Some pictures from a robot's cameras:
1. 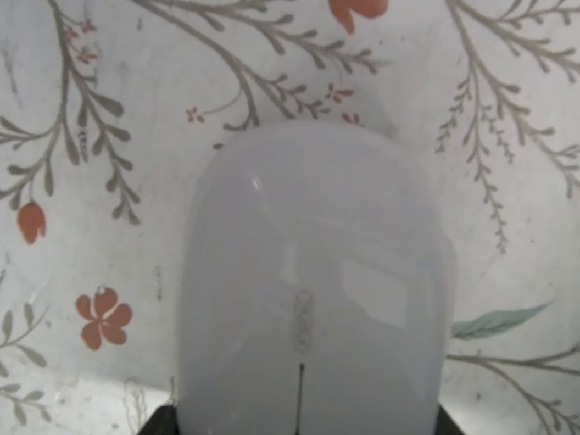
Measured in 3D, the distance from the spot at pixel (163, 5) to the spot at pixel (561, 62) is 9.8 centimetres.
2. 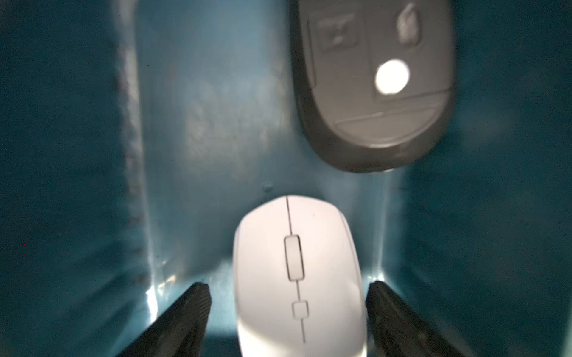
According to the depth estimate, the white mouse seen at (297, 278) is 8.4 centimetres from the camera.
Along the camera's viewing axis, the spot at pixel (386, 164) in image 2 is 7.7 centimetres out.
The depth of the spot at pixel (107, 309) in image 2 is 9.1 centimetres.
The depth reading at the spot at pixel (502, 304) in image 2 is 6.2 centimetres.
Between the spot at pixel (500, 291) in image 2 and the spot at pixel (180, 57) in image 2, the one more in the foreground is the spot at pixel (500, 291) in image 2.
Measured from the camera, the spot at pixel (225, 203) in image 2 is 10.4 centimetres away.
